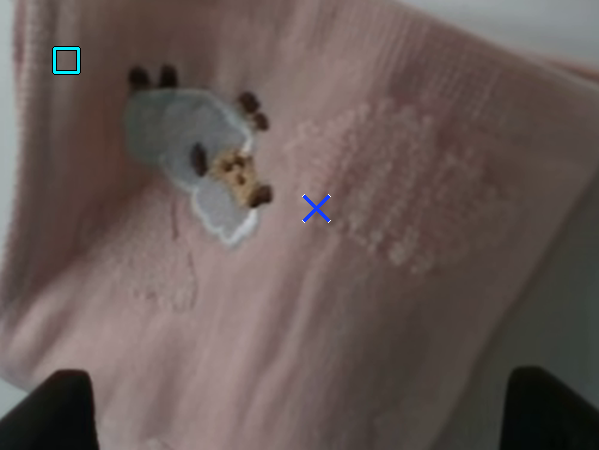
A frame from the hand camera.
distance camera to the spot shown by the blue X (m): 0.137
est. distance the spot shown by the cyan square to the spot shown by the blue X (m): 0.058
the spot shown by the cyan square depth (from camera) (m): 0.143
